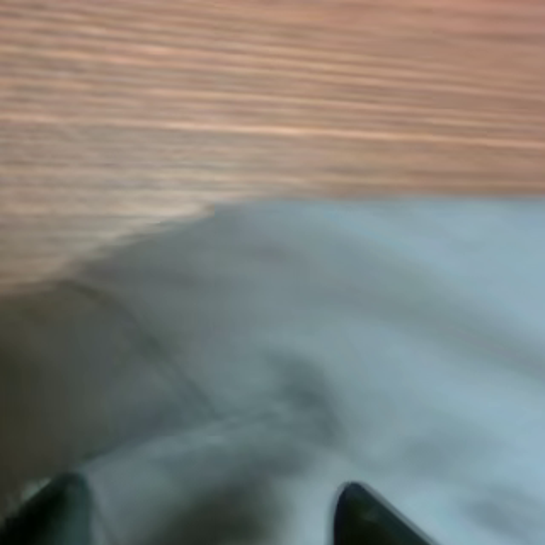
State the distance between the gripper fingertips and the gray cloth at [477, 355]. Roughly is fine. 11cm
